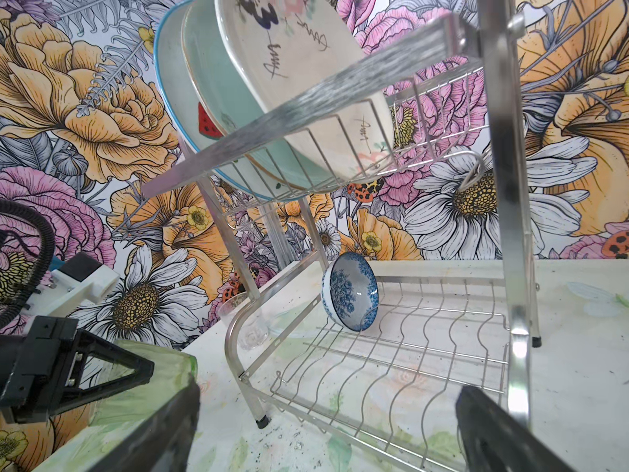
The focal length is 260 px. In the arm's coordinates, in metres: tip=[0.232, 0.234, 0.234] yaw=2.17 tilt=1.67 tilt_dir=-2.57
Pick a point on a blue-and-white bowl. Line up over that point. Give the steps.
Blue-and-white bowl: pixel (351, 290)
Where the gripper would land: below the image
Error right in the image ≈ -0.002 m
Error up in the image ≈ 0.346 m
Image right, in the arm's axes = (cos(yaw), sin(yaw)) = (cos(2.17), sin(2.17)) = (-0.564, 0.826)
Image up, in the arm's axes = (-sin(yaw), cos(yaw)) = (-0.826, -0.564)
Move = error right * image right + error up * image up = -0.002 * (-0.564, 0.826) + 0.346 * (-0.826, -0.564) = (-0.285, -0.197) m
New position = tip + move = (0.232, 0.234) + (-0.285, -0.197) = (-0.053, 0.037) m
Length of the move = sqrt((-0.285)^2 + (-0.197)^2) = 0.346 m
Lined up already (within 0.02 m)? 0.346 >= 0.02, so no
